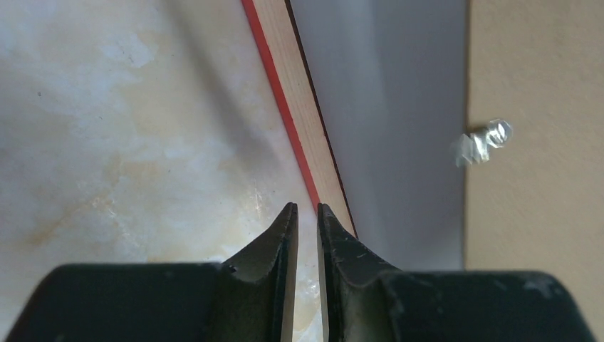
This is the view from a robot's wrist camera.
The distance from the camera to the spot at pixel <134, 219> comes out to seventeen centimetres.
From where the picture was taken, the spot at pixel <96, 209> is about sixteen centimetres away.
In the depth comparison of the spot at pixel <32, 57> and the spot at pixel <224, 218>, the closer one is the spot at pixel <32, 57>.
